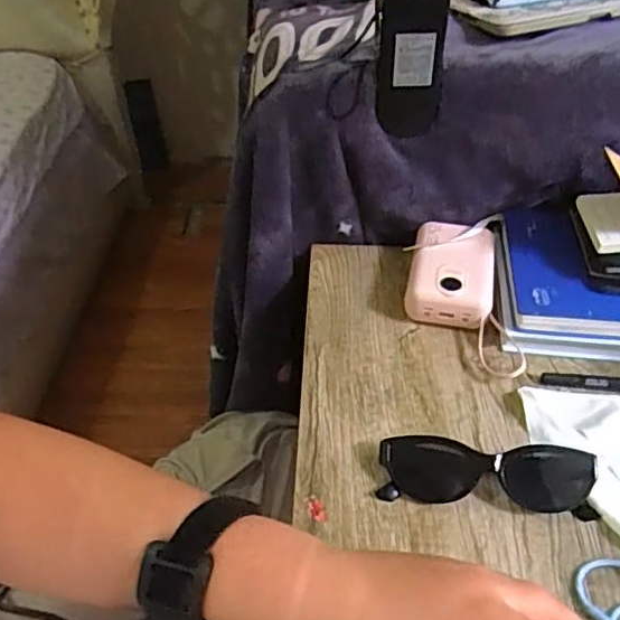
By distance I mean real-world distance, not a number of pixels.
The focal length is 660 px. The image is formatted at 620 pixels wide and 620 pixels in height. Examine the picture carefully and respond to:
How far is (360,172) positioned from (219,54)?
1626 millimetres

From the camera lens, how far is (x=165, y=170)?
2095 mm

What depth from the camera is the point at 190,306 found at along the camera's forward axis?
5.548 feet

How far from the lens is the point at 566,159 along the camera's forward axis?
56.0cm

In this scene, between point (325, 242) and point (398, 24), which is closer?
point (398, 24)

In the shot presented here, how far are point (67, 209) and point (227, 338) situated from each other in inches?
37.48

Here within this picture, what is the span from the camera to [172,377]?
1.560 meters

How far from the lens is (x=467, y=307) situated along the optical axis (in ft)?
1.730

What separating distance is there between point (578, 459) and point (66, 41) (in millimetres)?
1592

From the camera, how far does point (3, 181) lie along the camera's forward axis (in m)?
1.338

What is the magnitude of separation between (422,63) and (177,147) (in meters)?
1.712

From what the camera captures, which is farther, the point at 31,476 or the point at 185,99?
the point at 185,99

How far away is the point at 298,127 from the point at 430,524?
323 millimetres

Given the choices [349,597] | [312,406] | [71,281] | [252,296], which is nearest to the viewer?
[349,597]

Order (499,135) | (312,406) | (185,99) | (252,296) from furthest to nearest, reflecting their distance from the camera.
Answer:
(185,99) > (252,296) > (499,135) > (312,406)

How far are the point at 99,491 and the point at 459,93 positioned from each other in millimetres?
400

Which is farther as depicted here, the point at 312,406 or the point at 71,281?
the point at 71,281

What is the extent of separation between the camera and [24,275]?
1.333 metres

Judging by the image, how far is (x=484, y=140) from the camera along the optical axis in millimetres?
553

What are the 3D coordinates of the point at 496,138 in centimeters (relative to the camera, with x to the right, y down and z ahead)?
(15.5, -14.2, 55.1)

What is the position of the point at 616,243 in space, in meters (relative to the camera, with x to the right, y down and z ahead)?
(0.237, -0.051, 0.511)

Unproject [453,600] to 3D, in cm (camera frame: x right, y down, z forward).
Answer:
(6.7, 13.5, 30.0)

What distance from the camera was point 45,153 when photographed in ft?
4.672
